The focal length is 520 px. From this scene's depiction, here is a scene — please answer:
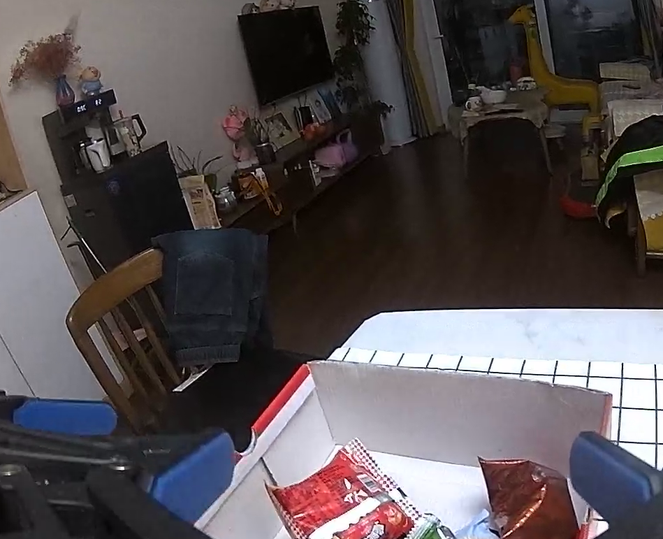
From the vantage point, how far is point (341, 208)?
3530mm

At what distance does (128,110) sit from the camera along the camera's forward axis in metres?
2.575

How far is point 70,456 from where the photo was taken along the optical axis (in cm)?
12.7

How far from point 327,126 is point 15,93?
2498 millimetres

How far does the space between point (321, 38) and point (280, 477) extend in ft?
14.042

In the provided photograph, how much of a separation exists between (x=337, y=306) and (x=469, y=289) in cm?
59.1

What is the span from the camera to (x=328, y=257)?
2838 mm

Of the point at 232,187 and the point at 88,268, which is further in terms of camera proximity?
the point at 232,187

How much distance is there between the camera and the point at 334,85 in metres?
4.350

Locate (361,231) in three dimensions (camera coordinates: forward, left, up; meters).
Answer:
(3.051, -0.173, 0.225)

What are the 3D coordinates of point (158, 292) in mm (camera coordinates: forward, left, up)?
(1293, 446, -52)

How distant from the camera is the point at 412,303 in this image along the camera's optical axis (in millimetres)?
2165

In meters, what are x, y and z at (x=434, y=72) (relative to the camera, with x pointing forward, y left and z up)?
(4.692, -0.932, 1.907)

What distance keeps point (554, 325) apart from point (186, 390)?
37.44 inches

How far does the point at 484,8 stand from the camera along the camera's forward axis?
168.50 inches

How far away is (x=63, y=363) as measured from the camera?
73.97 inches

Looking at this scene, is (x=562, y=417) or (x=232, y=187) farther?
(x=232, y=187)

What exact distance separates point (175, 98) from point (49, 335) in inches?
63.83

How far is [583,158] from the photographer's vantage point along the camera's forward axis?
2.713 meters

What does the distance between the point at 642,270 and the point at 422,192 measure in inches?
69.37

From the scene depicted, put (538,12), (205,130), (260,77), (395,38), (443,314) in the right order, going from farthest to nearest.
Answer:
(395,38), (538,12), (260,77), (205,130), (443,314)

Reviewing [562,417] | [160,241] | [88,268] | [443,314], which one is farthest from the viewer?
[88,268]

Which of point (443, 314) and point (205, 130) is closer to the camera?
point (443, 314)
